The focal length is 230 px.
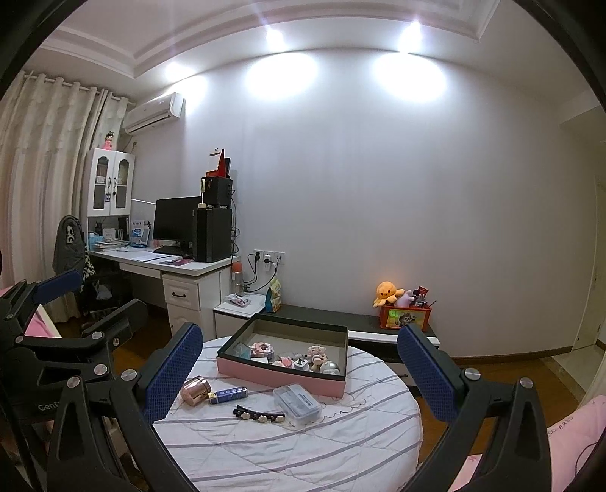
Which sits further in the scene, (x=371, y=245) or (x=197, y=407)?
(x=371, y=245)

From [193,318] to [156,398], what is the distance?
140.6cm

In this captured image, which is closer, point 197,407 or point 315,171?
point 197,407

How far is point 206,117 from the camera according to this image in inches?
65.23

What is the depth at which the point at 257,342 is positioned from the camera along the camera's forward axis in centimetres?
59.7

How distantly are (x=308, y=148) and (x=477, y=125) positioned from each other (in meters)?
1.371

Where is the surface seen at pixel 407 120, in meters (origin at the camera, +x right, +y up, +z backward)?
(0.777, 0.984, -1.308)

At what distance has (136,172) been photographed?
1935 millimetres

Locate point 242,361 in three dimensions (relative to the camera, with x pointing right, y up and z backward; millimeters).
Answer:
(-112, -208, -436)

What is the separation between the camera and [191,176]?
1.755 meters

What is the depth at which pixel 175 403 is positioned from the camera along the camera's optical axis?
33.0 centimetres

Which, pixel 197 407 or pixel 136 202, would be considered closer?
pixel 197 407

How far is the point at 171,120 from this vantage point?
5.725 ft

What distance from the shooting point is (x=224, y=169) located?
4.826 ft

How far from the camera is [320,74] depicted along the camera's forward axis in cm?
139.2

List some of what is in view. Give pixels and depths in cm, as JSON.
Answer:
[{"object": "pink box", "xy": [280, 375], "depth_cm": 42.1}]

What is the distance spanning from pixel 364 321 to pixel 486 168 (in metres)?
1.461

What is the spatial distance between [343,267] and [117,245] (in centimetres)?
213.1
